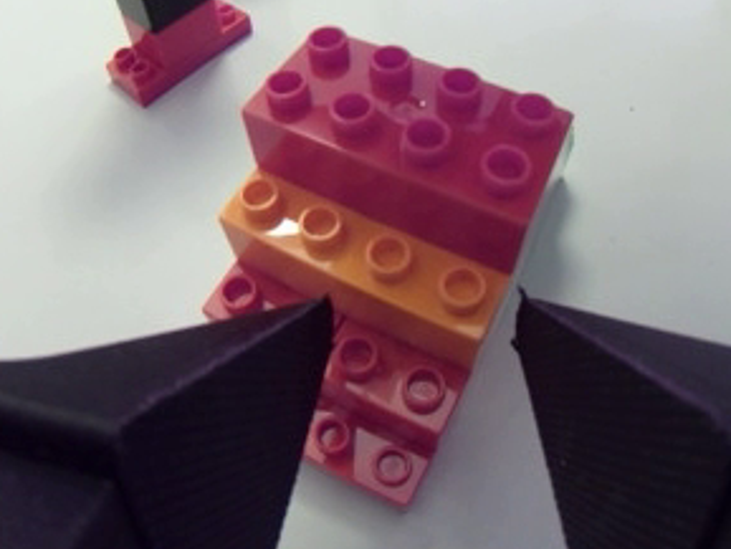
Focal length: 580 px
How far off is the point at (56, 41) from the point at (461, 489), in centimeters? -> 27.3
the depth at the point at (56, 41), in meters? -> 0.249
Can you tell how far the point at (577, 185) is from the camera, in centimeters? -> 19.2
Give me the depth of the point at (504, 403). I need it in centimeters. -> 15.8
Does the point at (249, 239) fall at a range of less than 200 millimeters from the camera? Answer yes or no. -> yes
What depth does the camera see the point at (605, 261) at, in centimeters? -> 17.7
